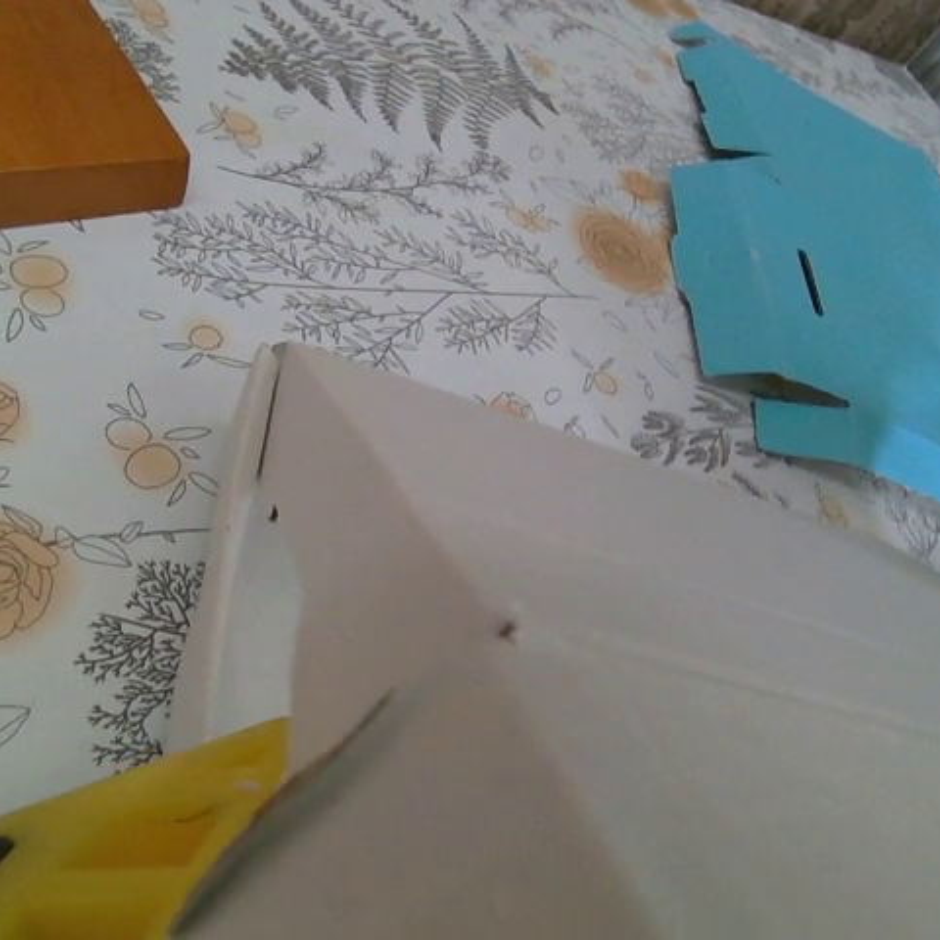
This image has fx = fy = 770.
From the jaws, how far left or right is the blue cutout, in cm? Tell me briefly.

17.4 cm to the right, roughly.

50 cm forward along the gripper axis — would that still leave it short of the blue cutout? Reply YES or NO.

NO

